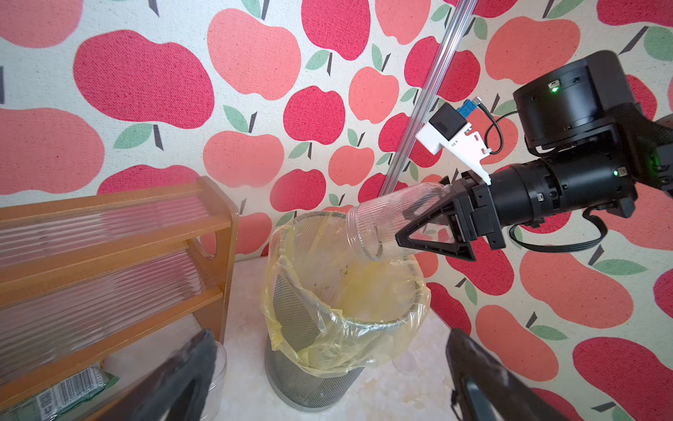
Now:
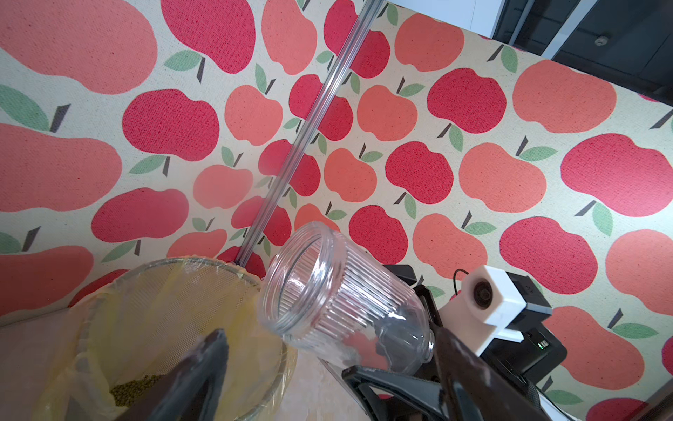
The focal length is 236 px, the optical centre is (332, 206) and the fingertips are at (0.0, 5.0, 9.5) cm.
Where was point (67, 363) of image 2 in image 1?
[275, 260]
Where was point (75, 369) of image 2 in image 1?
[279, 262]
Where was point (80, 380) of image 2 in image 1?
[282, 268]
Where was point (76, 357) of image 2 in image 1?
[279, 257]
